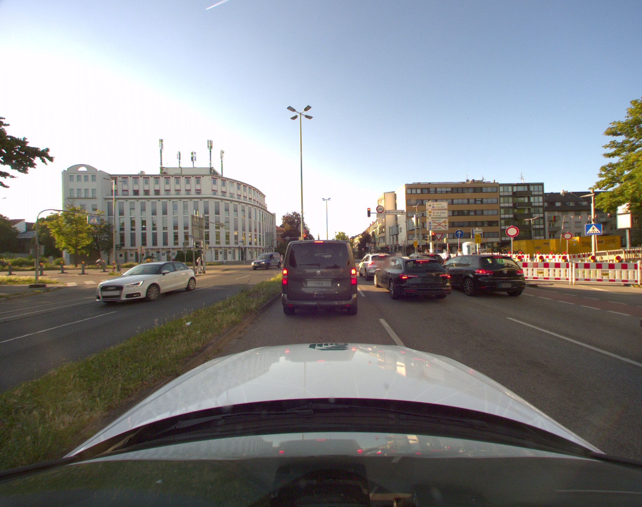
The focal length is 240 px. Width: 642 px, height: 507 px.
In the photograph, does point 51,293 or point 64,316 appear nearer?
point 64,316

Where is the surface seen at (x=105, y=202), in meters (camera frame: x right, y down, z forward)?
(-50.92, -11.39, 55.56)

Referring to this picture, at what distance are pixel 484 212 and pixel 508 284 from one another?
62.9 m

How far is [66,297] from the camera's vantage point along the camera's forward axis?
458 inches

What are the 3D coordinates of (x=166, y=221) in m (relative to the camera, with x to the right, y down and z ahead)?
(-37.43, -7.15, 56.70)

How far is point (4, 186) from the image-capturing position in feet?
36.4

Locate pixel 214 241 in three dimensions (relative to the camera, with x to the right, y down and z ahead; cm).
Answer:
(-2666, -240, 5786)

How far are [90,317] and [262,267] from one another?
19678 mm

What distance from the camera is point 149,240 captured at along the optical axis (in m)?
56.3

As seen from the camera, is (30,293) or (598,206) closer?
(30,293)

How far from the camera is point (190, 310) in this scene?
676cm

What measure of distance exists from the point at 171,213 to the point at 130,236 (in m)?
10.3

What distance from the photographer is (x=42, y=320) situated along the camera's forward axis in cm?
645

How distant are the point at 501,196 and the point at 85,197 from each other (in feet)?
322

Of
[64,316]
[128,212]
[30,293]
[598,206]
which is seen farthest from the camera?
[128,212]

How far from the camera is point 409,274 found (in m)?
7.36

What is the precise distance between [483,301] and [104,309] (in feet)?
38.9

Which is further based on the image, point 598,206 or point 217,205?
point 217,205

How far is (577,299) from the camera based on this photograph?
297 inches

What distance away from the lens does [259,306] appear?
636cm

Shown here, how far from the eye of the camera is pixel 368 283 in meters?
12.4

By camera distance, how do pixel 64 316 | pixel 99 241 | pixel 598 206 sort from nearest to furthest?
pixel 64 316 → pixel 598 206 → pixel 99 241

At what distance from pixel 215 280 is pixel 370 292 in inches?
436
